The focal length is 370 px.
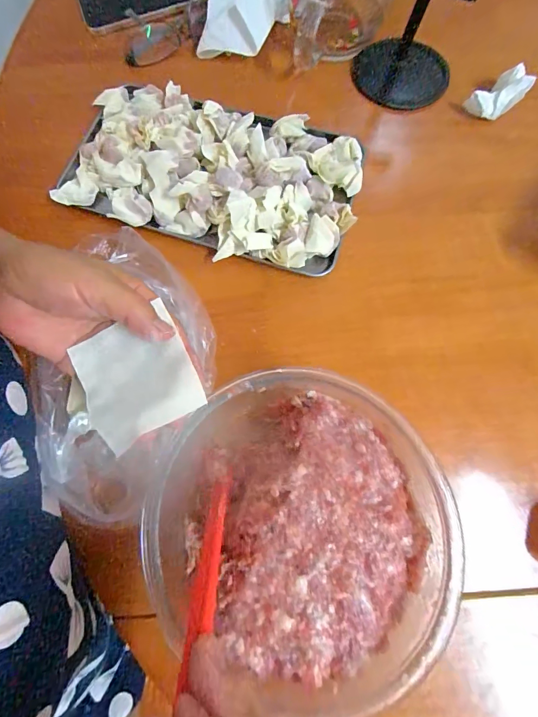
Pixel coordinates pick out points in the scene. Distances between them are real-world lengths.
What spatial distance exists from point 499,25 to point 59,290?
0.82m

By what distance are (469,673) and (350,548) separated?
5.15 inches

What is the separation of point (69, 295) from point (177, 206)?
147 millimetres

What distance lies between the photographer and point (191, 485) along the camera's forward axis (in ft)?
0.88

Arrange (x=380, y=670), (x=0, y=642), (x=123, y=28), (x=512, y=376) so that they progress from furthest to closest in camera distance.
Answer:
(x=123, y=28) > (x=512, y=376) > (x=380, y=670) > (x=0, y=642)

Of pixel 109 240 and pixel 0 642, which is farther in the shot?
pixel 109 240

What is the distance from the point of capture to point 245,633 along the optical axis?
0.22 metres

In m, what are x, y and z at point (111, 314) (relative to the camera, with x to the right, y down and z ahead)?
(-0.097, -0.029, 0.213)

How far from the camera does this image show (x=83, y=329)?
234 mm

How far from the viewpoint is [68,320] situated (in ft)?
0.75

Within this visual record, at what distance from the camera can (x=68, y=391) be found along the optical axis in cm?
26.8

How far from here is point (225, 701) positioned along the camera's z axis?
5.96 inches

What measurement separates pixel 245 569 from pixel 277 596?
21mm

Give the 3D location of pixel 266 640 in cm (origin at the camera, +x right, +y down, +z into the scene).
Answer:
(-0.4, 14.2, 21.7)

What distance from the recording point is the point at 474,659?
0.917 ft

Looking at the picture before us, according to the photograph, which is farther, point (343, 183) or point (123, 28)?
point (123, 28)

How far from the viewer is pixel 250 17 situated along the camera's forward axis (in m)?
0.37

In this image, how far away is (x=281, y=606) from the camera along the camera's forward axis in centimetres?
21.9

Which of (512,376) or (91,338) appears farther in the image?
(512,376)

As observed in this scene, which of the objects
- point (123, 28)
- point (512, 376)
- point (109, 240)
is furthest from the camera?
point (123, 28)

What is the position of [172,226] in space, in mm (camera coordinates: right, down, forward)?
(-88, -120, 307)

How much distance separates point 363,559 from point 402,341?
0.529 ft
